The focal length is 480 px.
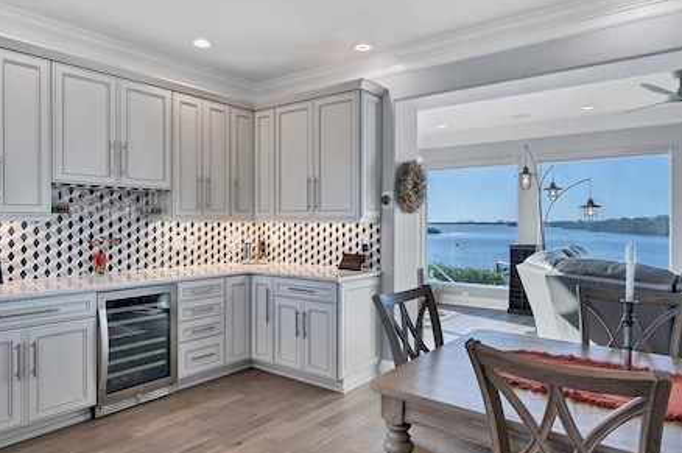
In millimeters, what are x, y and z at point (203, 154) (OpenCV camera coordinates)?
(-1266, -660, 4413)

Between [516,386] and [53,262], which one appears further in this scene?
[53,262]

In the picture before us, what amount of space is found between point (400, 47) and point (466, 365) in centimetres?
301

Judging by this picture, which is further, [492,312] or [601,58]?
[492,312]

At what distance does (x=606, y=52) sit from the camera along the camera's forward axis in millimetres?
3216

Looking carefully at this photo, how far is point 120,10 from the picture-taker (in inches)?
134

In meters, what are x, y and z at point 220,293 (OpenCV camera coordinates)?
(-1.04, 0.58, 4.15)

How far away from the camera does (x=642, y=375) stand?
1.11 metres

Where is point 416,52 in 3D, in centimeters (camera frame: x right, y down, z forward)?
(64, -148, 404)

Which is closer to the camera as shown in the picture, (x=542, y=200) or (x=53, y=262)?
(x=53, y=262)

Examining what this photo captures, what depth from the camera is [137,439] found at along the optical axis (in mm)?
3042

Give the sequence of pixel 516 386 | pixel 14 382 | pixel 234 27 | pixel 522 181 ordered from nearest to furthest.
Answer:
1. pixel 516 386
2. pixel 14 382
3. pixel 234 27
4. pixel 522 181

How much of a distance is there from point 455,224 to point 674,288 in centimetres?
509

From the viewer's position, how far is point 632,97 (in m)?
5.72

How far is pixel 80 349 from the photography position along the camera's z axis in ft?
10.6

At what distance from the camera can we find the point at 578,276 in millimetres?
4002

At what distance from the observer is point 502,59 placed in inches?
144

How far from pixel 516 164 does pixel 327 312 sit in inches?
196

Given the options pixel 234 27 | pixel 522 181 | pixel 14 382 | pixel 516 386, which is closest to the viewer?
pixel 516 386

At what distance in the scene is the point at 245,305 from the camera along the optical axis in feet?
14.3

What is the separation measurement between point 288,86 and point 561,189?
456 centimetres

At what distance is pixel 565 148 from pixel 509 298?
2.39m

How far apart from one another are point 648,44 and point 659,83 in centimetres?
285
